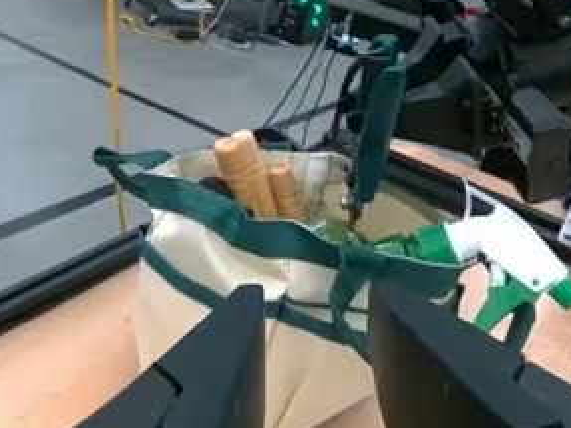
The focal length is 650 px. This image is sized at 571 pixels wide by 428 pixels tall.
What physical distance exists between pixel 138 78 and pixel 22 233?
1.64 metres

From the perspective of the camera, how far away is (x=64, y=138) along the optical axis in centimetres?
258.5

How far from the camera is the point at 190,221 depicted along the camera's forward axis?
1.090 feet

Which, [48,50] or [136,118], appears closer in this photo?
[136,118]

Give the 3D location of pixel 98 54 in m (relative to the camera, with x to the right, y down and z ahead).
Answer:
(-1.074, -0.912, 3.605)

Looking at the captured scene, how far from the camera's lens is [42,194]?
2.18m

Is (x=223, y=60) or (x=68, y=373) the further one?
(x=223, y=60)

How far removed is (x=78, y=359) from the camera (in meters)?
0.42

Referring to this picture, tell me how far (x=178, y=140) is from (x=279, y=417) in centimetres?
258.2

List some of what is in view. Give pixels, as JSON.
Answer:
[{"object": "white nozzle", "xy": [492, 251]}]

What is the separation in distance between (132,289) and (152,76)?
315.2 centimetres

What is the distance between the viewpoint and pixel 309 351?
0.33 meters

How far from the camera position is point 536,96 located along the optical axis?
334mm

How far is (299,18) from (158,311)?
4.60 m

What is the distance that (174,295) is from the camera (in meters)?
0.34

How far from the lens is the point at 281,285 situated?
322 mm

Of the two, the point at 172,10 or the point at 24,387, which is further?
the point at 172,10

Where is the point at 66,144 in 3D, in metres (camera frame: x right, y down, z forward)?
(-0.888, -0.282, 2.554)
